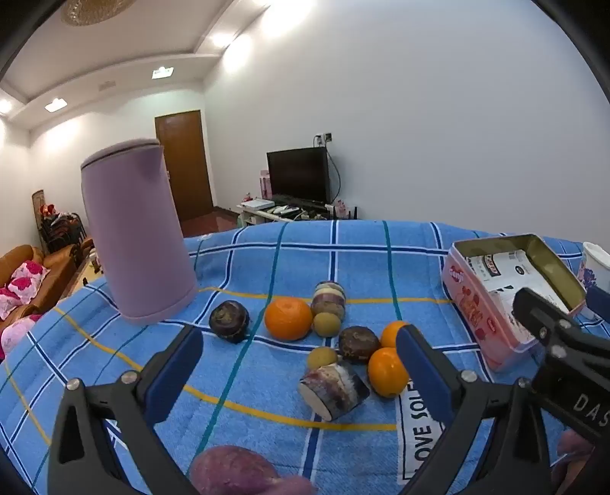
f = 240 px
1. Looking at this photo, what's the depth of the spot at (166, 436), in inches?
Approx. 4.8 in.
2. Estimate how far from the lens the spot at (326, 102) is. Report lengths in inches.
Approx. 59.6 in.
3. Which is the more faraway one, the spot at (456, 412) or the spot at (246, 253)?
The spot at (246, 253).
4. Need depth of the spot at (219, 133) from the camera. Report lengths in inches.
Approx. 127.1 in.
5. Quick one: depth of the spot at (212, 304), in inches?
Approx. 11.3 in.
